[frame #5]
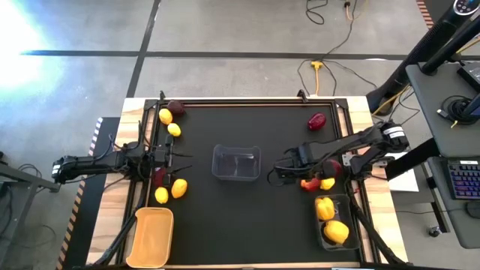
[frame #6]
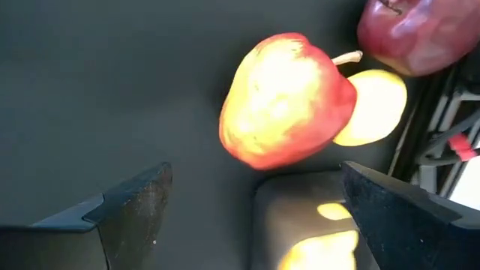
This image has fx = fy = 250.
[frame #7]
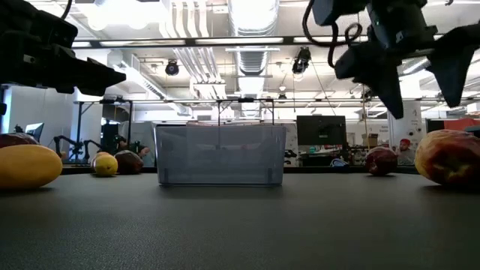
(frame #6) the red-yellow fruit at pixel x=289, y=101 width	2.9 inches
